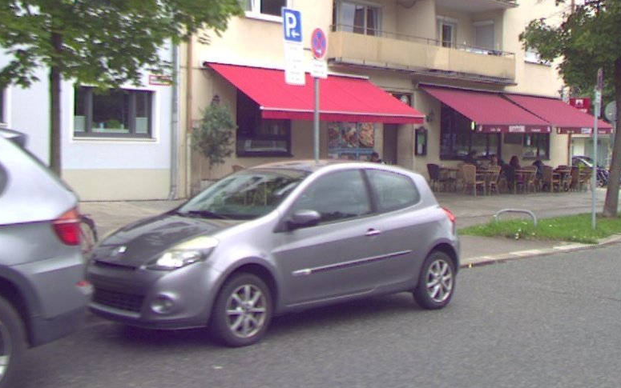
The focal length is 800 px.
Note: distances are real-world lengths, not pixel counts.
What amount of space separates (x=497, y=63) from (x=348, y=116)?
988 cm

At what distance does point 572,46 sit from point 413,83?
772 centimetres

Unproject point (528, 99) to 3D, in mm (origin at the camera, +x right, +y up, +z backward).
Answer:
(7571, 3199, -28317)

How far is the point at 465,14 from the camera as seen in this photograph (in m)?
29.0

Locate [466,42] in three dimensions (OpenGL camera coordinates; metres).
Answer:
(5.61, 5.32, -29.05)

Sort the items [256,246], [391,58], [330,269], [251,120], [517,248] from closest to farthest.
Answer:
[256,246]
[330,269]
[517,248]
[251,120]
[391,58]

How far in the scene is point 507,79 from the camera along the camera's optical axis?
1096 inches

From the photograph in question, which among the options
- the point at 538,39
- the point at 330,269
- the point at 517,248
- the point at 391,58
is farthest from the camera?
the point at 391,58

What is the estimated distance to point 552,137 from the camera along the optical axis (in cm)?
3131

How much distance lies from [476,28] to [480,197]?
9047 millimetres

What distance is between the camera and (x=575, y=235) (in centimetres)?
1512

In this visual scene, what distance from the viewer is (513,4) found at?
28.6 m

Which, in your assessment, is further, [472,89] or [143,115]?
[472,89]

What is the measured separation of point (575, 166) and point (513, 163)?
3806 millimetres

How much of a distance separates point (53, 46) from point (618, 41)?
39.7 ft

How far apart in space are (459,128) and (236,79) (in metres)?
13.8

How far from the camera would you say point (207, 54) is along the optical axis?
63.0ft

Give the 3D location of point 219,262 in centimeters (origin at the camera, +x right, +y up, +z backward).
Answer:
(-73, -52, -626)

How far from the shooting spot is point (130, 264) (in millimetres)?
6409

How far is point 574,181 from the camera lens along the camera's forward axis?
29327mm

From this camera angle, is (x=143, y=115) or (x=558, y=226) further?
(x=143, y=115)

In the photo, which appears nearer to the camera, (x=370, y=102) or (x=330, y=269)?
(x=330, y=269)

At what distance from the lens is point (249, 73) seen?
63.5 feet
